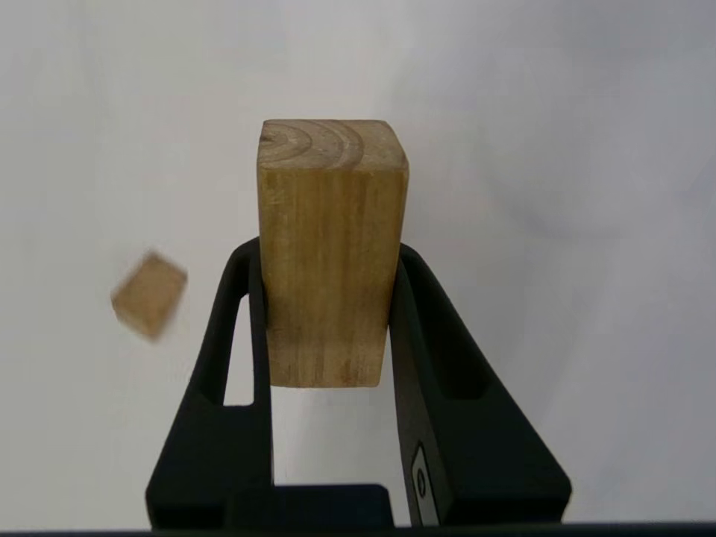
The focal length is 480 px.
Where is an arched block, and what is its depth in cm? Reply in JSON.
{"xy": [331, 254], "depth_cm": 10.2}
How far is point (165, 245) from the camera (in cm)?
26.0
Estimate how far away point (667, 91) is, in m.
0.19
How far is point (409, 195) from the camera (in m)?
0.22
